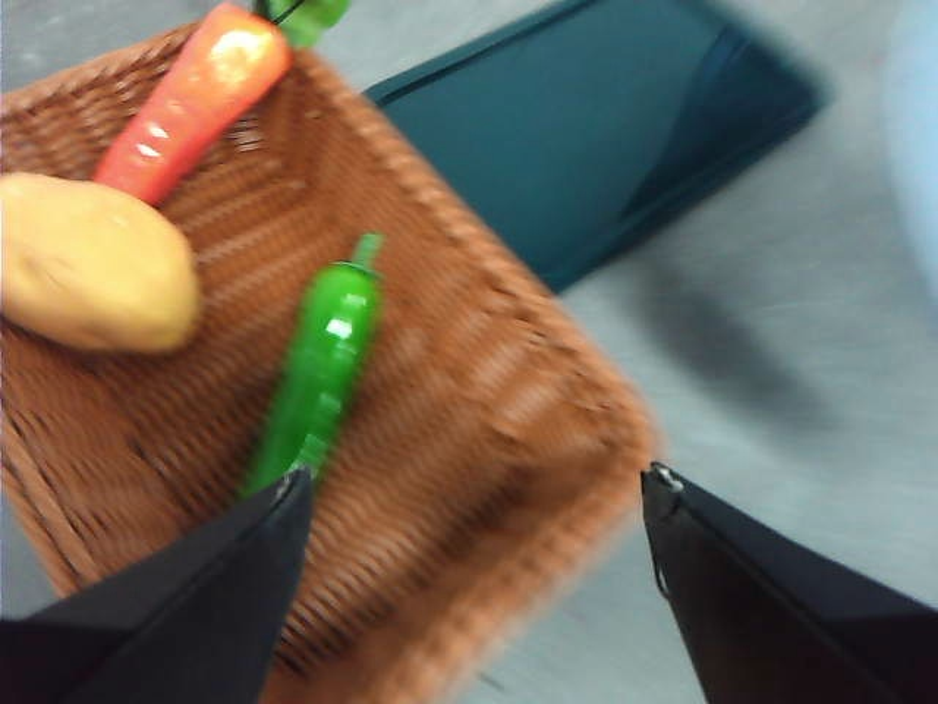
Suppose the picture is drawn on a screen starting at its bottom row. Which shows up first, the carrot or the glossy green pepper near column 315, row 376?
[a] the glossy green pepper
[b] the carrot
a

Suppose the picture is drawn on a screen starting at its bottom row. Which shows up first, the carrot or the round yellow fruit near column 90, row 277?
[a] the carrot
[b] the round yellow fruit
b

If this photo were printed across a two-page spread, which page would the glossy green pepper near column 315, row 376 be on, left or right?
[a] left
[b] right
a

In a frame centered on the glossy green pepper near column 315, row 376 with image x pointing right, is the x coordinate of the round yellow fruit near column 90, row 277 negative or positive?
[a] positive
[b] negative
b

